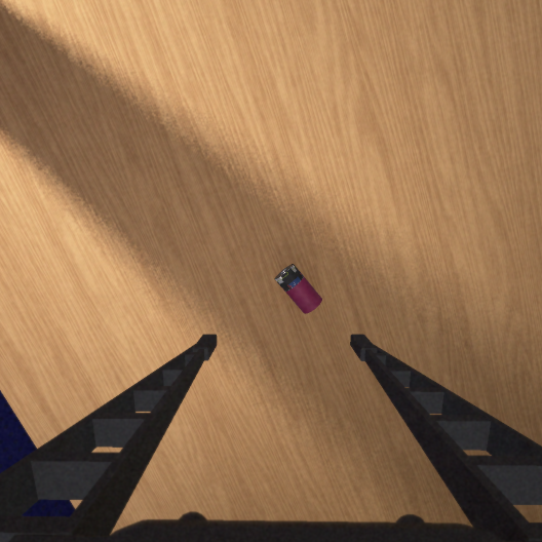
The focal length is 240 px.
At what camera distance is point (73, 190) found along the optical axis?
25.8 cm

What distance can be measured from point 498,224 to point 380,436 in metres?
0.286

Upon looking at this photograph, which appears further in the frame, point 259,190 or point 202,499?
point 202,499

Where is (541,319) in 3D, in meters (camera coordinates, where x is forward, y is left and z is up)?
(0.272, -0.314, -0.056)

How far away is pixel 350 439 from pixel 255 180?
0.337 meters

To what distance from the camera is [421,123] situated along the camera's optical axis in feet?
0.794

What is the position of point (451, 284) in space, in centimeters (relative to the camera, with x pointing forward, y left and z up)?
(26.7, -20.4, -1.5)

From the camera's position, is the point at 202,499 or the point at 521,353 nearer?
the point at 521,353

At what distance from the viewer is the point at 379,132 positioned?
0.244 m

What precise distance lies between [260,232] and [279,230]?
0.021 m

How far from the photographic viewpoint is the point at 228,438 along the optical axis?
0.993ft

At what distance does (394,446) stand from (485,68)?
16.94 inches

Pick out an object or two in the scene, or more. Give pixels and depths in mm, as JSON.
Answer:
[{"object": "battery", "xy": [299, 288], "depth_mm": 244}]

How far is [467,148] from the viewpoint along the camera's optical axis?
0.803 ft

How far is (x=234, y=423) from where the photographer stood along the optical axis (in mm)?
299

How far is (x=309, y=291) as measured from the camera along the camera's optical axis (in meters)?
0.247

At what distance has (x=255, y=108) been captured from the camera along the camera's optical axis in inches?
9.54

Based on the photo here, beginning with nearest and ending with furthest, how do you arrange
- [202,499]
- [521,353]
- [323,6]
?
1. [323,6]
2. [521,353]
3. [202,499]
